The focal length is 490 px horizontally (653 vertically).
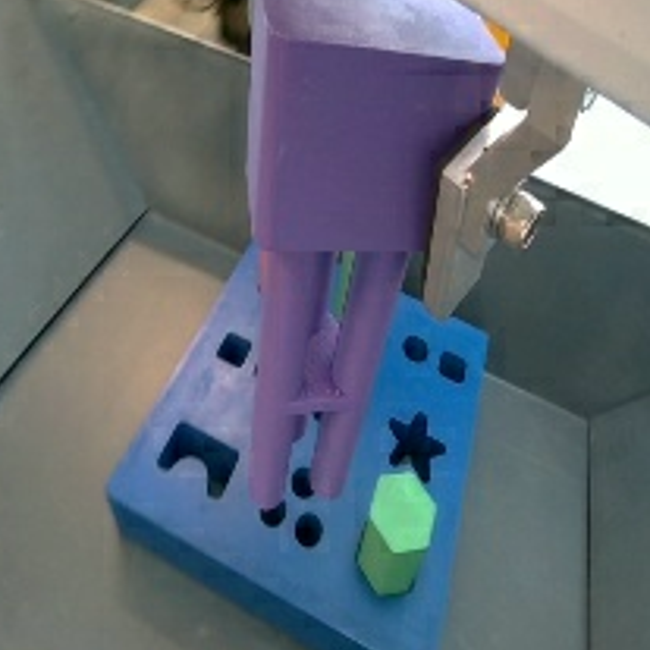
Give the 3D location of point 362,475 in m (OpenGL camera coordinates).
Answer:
(0.028, -0.082, -0.357)

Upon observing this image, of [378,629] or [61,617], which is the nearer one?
[378,629]

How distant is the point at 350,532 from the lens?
335mm

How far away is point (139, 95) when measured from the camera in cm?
50.2

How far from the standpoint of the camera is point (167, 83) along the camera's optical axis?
0.49 metres

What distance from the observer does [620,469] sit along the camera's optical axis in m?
0.41

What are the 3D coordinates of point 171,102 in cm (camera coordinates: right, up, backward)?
(-15.5, 16.9, -49.3)

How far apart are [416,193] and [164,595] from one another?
0.32 metres

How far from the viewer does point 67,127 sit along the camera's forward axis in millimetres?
500

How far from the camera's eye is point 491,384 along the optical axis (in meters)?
0.48

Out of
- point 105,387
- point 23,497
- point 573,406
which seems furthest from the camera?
point 573,406

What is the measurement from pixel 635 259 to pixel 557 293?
0.07 meters

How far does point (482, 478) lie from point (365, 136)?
360 mm

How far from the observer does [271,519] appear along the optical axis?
0.35 metres

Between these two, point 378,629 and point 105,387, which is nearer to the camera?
point 378,629

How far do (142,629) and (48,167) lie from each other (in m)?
0.34

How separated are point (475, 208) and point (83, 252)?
0.47 metres

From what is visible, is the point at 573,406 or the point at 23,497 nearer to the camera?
the point at 23,497

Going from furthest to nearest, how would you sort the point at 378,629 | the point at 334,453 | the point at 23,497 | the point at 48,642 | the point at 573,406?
the point at 573,406 → the point at 23,497 → the point at 48,642 → the point at 378,629 → the point at 334,453

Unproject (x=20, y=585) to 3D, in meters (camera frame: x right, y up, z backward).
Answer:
(-0.209, -0.134, -0.348)

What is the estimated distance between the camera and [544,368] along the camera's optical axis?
1.510ft

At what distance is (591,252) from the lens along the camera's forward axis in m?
0.41

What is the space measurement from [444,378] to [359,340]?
261 millimetres
